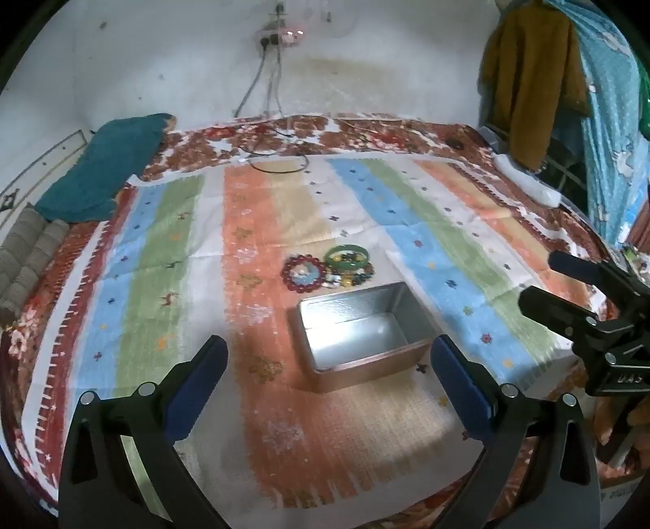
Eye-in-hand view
### Distance from camera: which is greater, the open metal tin seen at (358, 340) or the surface at (437, 350)?
the open metal tin seen at (358, 340)

### Which one's further back, the surface at (476, 97) or the surface at (289, 259)?
the surface at (476, 97)

### what depth is the surface at (392, 464) at
approx. 196 millimetres

### Are the camera and the surface at (342, 468) separated by more than 84 millimetres? Write 1 for yes and 0 for no.
1

